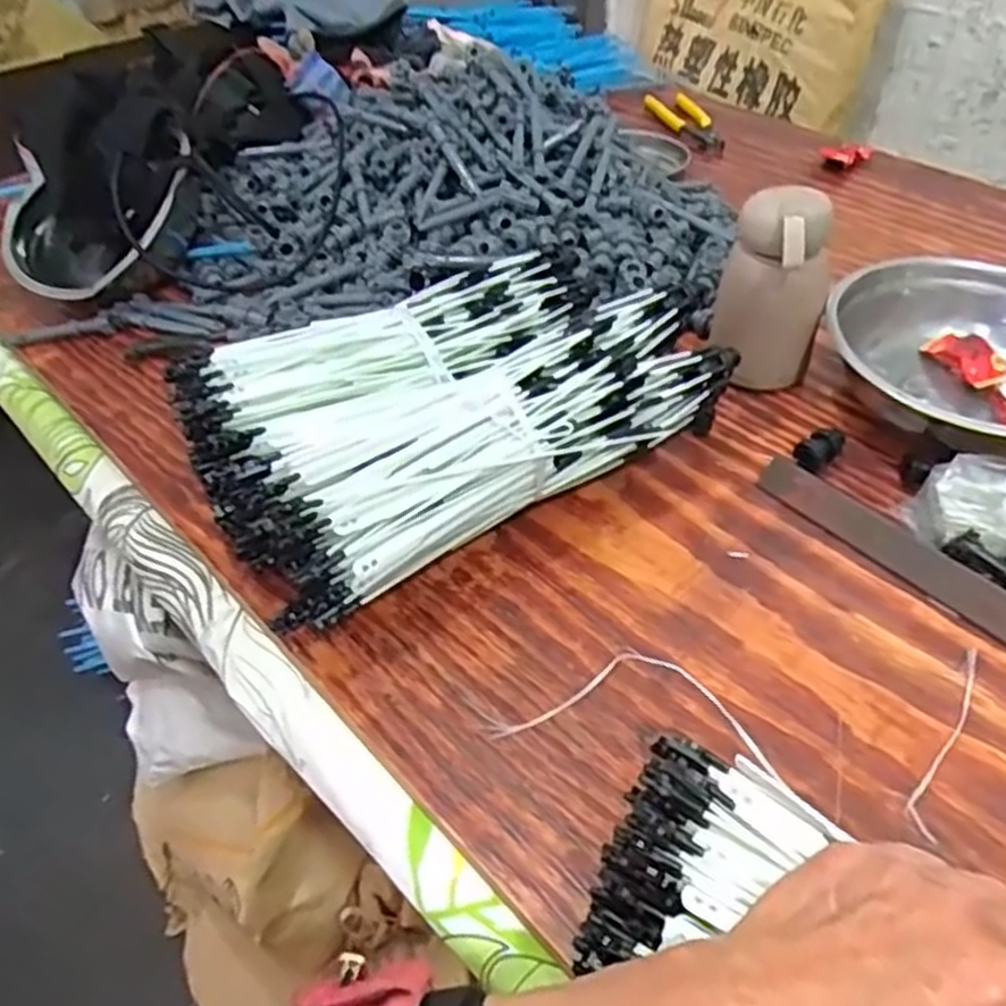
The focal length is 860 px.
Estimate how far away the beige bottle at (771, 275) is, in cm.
65.2
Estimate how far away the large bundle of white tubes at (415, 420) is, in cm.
58.7
